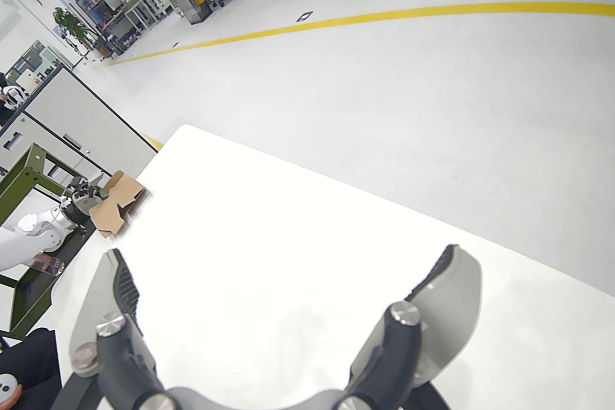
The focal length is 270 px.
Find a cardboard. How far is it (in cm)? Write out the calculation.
Position in the image: (123, 190)
Edges: (99, 230), (131, 177)
Apparent span = sqrt((131 - 99)^2 + (230 - 177)^2) = 62 px
Real span ≈ 15.2 cm
Distance = focal length * real span / apparent span = 270 * 15.2 / 62 = 66.2 cm
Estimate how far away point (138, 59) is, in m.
3.984
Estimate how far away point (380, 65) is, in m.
1.399
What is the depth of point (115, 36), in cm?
447.9
